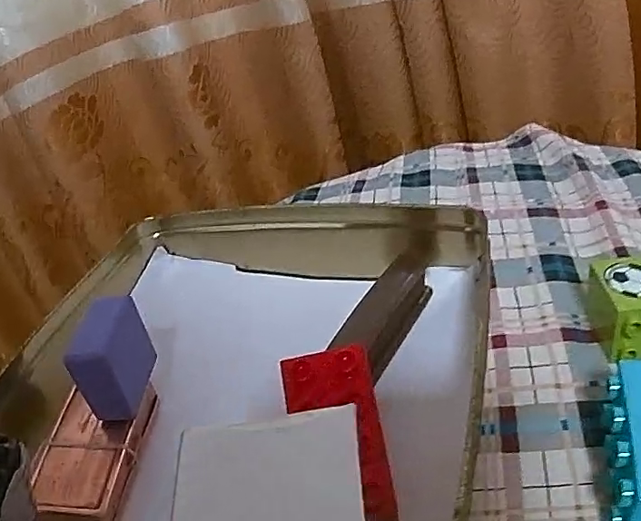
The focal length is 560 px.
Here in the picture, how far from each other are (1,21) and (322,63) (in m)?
0.379

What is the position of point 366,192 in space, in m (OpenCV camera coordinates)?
(0.032, -0.048, 0.387)

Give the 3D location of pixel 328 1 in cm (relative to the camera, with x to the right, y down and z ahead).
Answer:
(1.3, -27.3, 53.8)

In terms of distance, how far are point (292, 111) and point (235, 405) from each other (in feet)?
1.451

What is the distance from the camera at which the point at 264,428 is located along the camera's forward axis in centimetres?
11.8

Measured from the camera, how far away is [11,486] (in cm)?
15.1

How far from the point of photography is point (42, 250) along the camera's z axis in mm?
751

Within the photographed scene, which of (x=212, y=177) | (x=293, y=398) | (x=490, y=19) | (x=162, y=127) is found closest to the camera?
(x=293, y=398)

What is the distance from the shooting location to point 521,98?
0.538 meters

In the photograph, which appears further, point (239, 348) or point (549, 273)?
point (549, 273)

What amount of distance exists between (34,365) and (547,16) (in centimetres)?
53.2

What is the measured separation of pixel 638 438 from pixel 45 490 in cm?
22.2

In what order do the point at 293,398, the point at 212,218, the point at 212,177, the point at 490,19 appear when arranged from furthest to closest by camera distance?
the point at 212,177, the point at 490,19, the point at 212,218, the point at 293,398

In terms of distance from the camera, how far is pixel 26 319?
34.95 inches

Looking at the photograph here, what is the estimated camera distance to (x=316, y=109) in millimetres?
591

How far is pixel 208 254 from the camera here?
1.061 feet

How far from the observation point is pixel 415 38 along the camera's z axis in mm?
534

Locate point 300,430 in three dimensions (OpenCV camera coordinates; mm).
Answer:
(-4, 36, 116)

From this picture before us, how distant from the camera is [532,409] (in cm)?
21.6

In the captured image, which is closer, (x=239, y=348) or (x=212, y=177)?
(x=239, y=348)

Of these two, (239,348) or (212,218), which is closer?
(239,348)

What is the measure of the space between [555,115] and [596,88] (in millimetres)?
58

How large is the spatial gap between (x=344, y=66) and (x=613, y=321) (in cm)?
43.3
